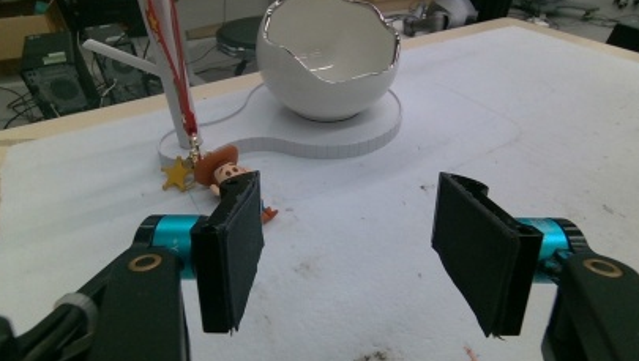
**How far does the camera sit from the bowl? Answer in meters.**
0.37 meters

